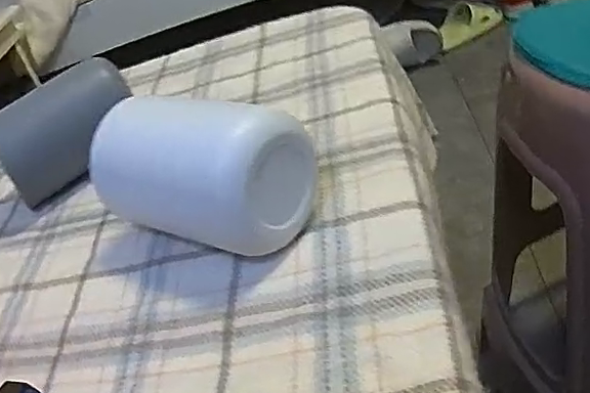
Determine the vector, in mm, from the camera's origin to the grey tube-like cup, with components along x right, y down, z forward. (-169, -49, 390)
